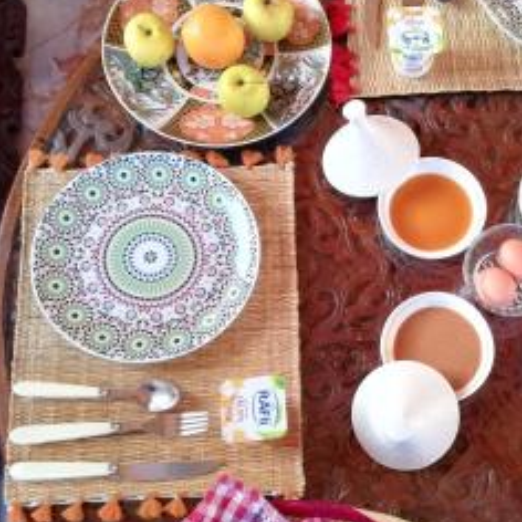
How far is the decorative mandala plate at 144,257 from where the picture was taken?
Answer: 1.60 metres.
Can you tell how far the spoon at 85,392 is from the camera?
Answer: 1.54 metres.
The fork at 113,427 is how far from the camera?
Answer: 1.53 metres.
camera to the knife at 109,472 distance pls
Answer: 1.51 metres.
How far off is the woven basket mat at 191,370 from whoever took this picture?
Answer: 1.57 metres.
Quick sanity check: the fruit plate at 193,82 more than 2 metres out from the camera?
Answer: No.
How far is the point at 175,160 from me, looking through this camera?
Answer: 1.62 metres.
